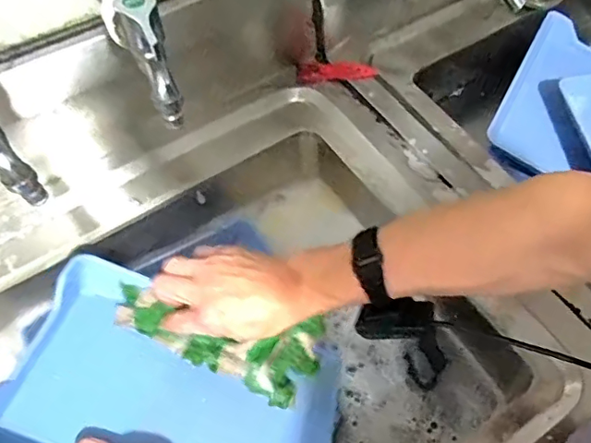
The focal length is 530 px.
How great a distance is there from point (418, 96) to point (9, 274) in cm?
52.0

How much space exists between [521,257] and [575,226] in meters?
0.04

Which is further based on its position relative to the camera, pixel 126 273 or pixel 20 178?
pixel 126 273

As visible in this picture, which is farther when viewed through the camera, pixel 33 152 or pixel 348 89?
pixel 348 89

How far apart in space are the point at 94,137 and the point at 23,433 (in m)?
0.34

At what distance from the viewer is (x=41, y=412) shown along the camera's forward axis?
447 millimetres

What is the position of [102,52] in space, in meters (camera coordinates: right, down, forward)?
(-0.191, -0.169, 0.606)

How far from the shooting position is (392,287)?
420 mm

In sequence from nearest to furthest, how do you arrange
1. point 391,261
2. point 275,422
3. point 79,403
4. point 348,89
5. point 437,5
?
point 391,261
point 79,403
point 275,422
point 348,89
point 437,5

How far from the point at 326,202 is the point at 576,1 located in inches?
23.85

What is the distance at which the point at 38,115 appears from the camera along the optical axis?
625 millimetres

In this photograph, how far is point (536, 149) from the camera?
79.9 cm

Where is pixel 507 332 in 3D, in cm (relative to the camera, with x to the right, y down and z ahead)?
(21.8, 11.4, 51.0)

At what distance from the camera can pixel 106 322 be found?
53.4 centimetres

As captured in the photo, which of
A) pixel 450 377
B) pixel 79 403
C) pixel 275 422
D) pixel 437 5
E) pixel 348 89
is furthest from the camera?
pixel 437 5

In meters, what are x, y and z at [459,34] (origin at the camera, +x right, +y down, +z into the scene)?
(0.250, -0.280, 0.808)

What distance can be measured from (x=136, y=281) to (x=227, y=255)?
108 millimetres

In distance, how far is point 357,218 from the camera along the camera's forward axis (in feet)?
2.37

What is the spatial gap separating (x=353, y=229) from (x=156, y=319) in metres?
0.30

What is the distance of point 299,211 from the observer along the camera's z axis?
73.5cm

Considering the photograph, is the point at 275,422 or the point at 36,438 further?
the point at 275,422

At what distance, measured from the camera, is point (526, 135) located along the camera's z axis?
2.740 ft

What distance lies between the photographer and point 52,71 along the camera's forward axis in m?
0.61
